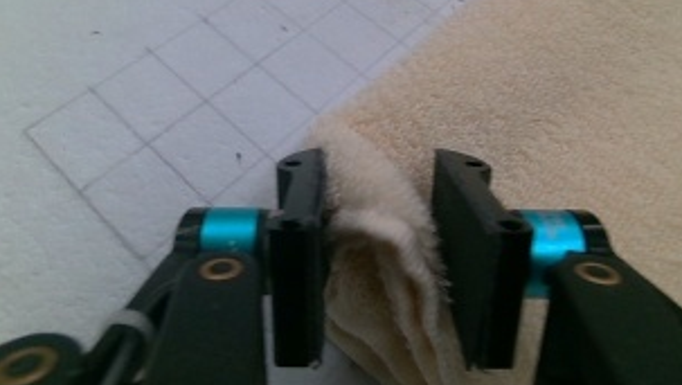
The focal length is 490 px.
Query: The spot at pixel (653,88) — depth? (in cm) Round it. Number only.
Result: 16
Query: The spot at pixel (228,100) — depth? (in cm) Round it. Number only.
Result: 13
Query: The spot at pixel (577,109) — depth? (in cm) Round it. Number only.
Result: 14
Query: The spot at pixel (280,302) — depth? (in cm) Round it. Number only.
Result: 7
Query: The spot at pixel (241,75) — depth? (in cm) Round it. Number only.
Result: 14
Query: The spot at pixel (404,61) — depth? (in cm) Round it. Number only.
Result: 14
